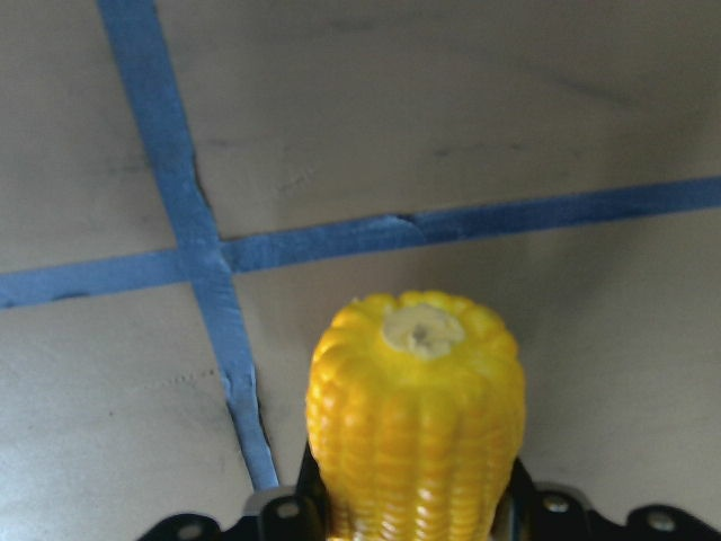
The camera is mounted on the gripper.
<question>I want to know how far the spot at pixel (101, 276) is from the camera. I need it in inches.</question>
<answer>5.0</answer>
<question>Which is closer: the spot at pixel (30, 399), the spot at pixel (479, 338)?</question>
<answer>spot at pixel (479, 338)</answer>
<question>distance from camera to the spot at pixel (221, 476)? I need it in inches.</question>
<answer>7.0</answer>
<question>In three-dimensional space, how far apart are the spot at pixel (221, 476) and the spot at pixel (557, 266)? I need it in inches.</question>
<answer>5.1</answer>
<question>Is the spot at pixel (557, 266) or the spot at pixel (175, 246) the nearer one?</question>
<answer>spot at pixel (175, 246)</answer>
<question>Measure how far the spot at pixel (353, 56) and the spot at pixel (30, 399) are from each other. I need it in inches.</question>
<answer>5.0</answer>
<question>The spot at pixel (353, 56) closer than 7.2 in to the lens?</question>
<answer>yes</answer>
<question>Taking depth into account, what's the distance between the spot at pixel (101, 276) and the spot at pixel (175, 246)? I need it in inches.</question>
<answer>0.8</answer>
